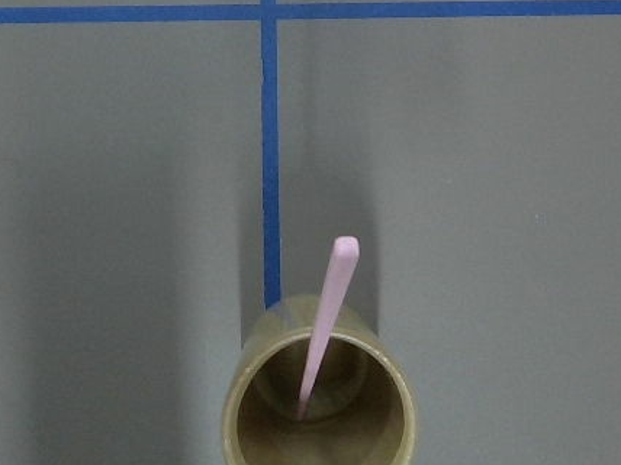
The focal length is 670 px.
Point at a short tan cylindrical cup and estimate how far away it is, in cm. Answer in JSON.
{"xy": [367, 387], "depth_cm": 38.3}
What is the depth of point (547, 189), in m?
0.418
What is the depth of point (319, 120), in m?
0.418
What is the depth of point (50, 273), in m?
0.405
